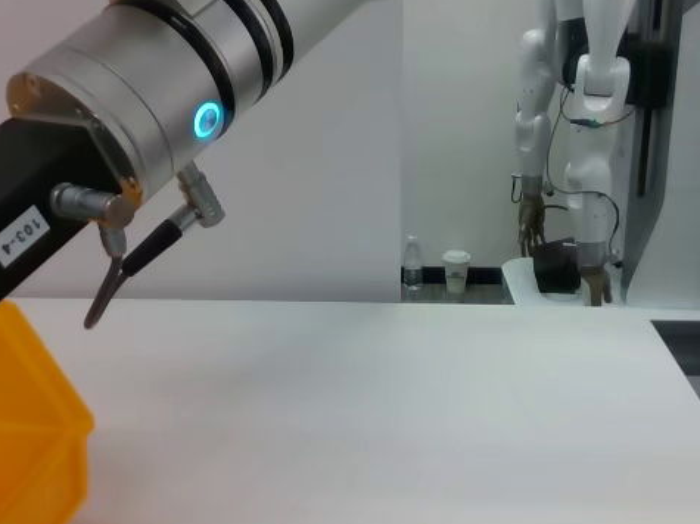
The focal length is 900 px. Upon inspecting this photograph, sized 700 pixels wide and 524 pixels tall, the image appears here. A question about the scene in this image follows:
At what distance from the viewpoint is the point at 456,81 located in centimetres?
250.3

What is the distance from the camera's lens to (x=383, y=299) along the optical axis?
0.761 meters

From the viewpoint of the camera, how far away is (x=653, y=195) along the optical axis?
197.5cm

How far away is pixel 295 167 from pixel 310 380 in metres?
0.198

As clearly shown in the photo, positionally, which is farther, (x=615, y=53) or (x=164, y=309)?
(x=615, y=53)

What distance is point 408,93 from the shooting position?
2536 millimetres

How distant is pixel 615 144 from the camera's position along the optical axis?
1787 mm

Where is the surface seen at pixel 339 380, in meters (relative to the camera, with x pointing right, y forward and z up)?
(-0.007, 0.607, -0.080)

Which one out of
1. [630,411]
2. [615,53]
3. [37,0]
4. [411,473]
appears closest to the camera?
[411,473]

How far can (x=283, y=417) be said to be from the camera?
1.838 ft

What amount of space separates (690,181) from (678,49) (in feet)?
0.925

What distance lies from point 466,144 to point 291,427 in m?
2.090

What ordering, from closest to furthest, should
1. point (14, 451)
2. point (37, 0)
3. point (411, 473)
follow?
point (14, 451), point (411, 473), point (37, 0)

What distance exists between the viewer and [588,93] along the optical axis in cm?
175.2

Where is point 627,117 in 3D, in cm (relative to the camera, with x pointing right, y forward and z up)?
(58.8, 189.8, 30.9)

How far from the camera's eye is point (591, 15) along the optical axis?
1717mm

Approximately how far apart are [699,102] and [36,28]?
1526 mm

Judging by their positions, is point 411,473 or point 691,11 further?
point 691,11

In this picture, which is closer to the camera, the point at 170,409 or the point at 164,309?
the point at 170,409

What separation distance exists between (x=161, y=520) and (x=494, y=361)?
0.869ft

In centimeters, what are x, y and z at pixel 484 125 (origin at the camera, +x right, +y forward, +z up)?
(38.0, 253.1, 38.7)

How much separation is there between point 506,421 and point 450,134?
2066 millimetres

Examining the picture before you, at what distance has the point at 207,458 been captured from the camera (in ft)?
1.696
